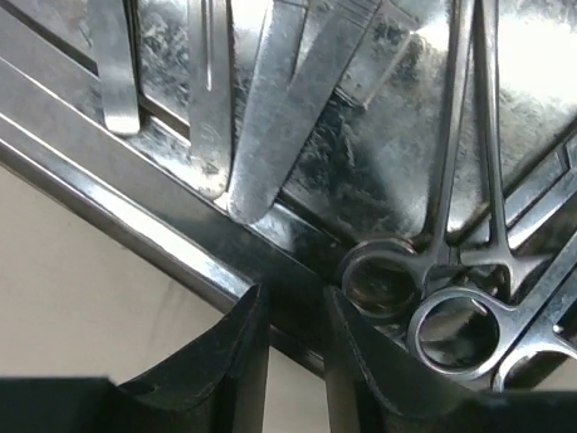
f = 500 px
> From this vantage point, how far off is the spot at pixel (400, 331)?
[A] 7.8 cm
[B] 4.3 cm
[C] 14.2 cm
[C]
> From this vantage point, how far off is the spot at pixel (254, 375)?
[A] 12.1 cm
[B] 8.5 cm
[A]
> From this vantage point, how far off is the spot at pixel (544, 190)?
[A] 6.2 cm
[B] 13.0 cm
[B]
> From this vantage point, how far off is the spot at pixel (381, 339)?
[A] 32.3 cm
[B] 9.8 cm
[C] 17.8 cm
[B]
